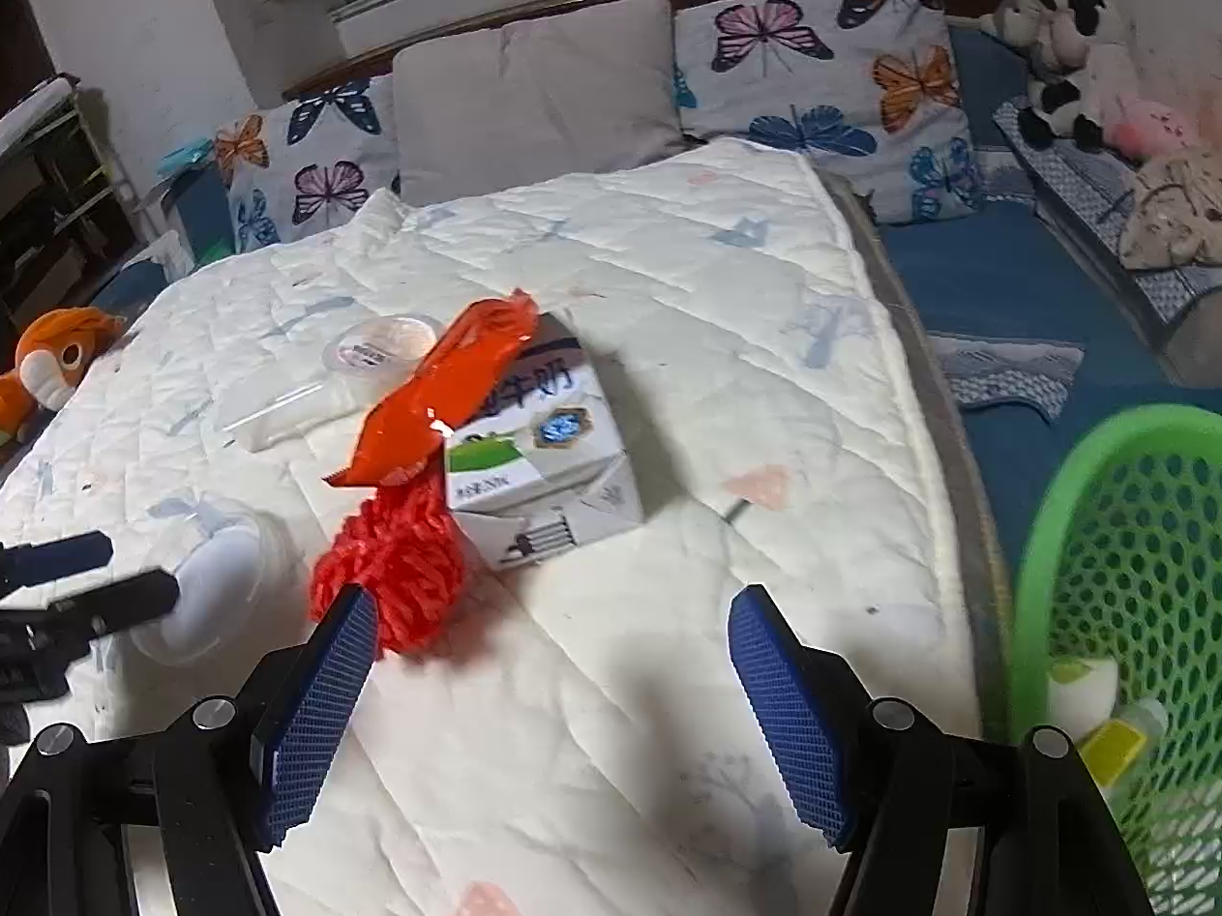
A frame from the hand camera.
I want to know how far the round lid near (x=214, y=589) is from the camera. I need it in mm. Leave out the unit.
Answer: 263
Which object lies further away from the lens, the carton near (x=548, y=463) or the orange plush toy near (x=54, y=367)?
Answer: orange plush toy
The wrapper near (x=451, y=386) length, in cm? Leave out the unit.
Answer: 10.6
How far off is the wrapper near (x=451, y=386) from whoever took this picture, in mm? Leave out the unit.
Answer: 229
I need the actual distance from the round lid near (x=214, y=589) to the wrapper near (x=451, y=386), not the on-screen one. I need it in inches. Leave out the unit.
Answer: 6.6
